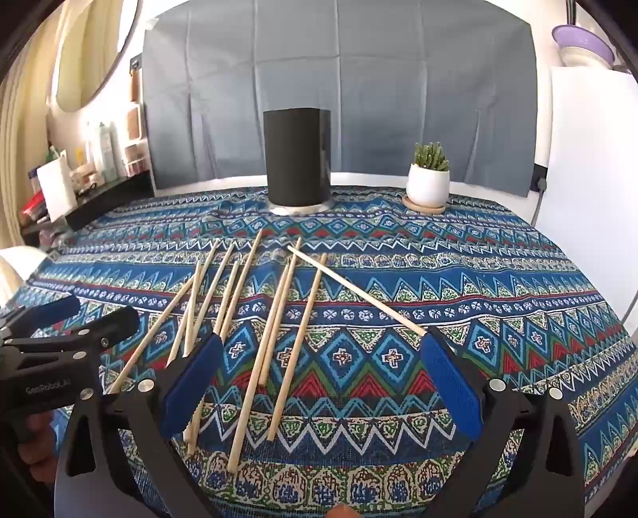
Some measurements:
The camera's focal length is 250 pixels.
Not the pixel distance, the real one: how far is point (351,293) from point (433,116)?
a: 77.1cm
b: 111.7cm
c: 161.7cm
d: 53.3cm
d
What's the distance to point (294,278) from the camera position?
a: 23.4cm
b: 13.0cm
a
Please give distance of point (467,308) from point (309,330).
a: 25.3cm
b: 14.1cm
b
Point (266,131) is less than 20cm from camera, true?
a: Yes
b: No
b
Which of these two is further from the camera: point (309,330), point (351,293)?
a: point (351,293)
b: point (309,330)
a
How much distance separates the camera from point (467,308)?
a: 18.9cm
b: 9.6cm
a
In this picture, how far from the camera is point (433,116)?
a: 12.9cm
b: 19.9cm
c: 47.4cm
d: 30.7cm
c
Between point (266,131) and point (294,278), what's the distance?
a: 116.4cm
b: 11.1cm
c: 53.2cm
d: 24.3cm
d
